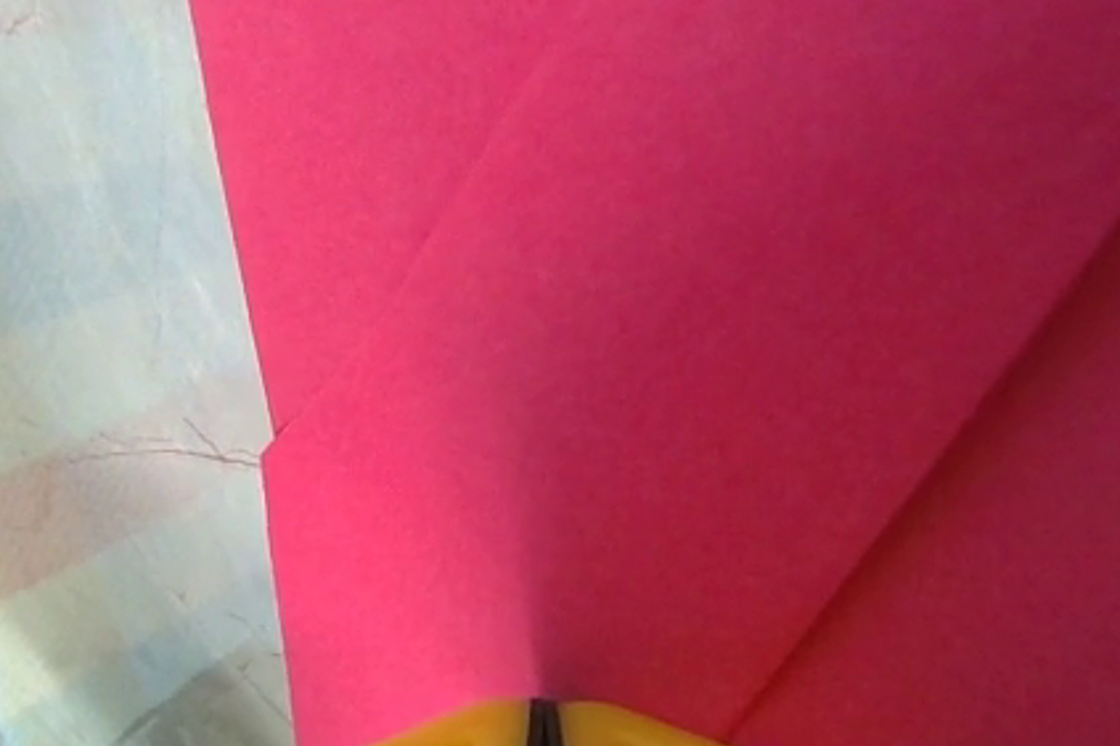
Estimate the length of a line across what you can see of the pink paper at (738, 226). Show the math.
Actual span ≈ 3.2 cm
Opposite edges: (536, 75), (975, 403)
Span in pixels = √((975 - 536)² + (403 - 75)²) = 548 px
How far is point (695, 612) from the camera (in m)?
0.073
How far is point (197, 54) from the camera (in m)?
0.092
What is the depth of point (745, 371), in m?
0.061
